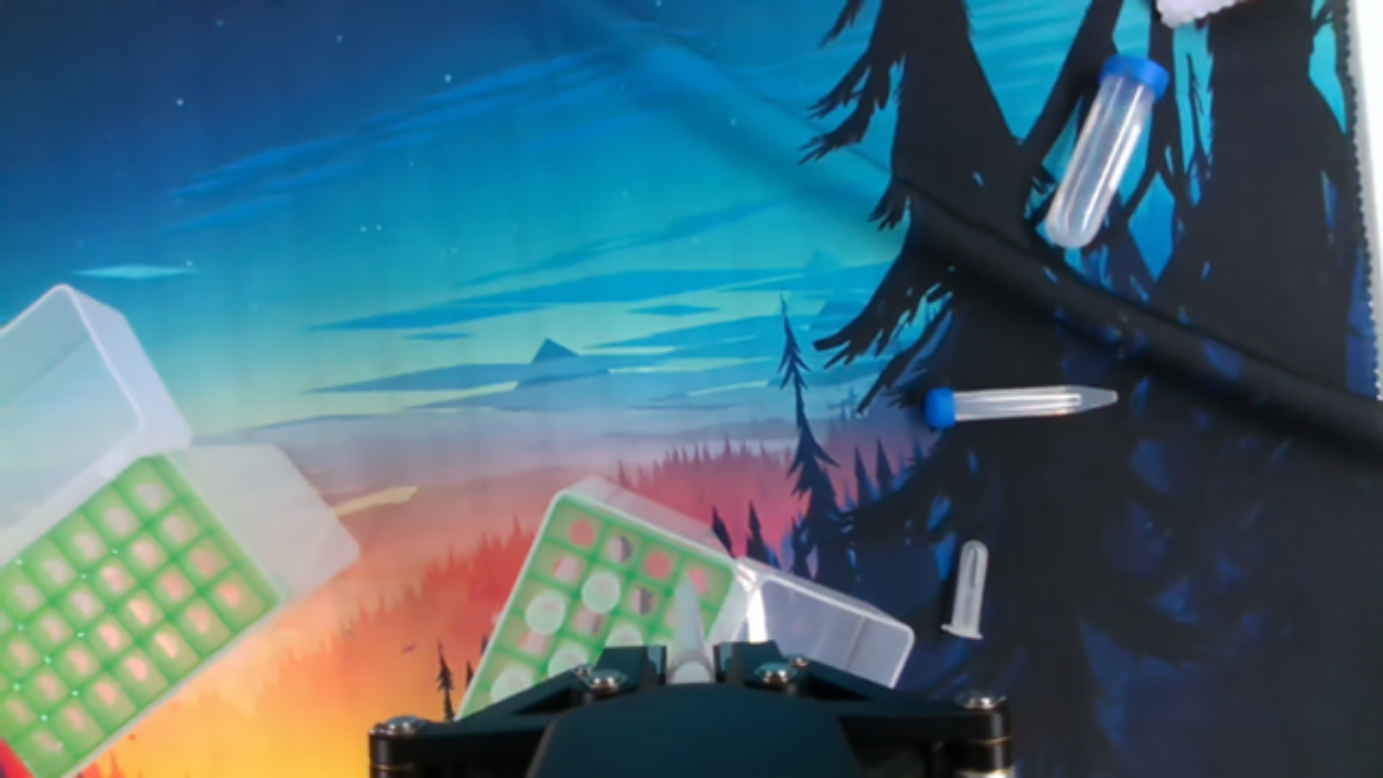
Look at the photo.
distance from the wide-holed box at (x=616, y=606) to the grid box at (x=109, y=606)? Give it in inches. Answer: 8.4 inches
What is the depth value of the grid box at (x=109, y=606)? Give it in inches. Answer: 16.2 inches
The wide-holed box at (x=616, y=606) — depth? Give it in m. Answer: 0.413 meters
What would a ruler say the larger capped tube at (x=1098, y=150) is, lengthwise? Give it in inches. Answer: 4.3 inches
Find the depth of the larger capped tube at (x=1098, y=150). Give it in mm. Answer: 540 millimeters
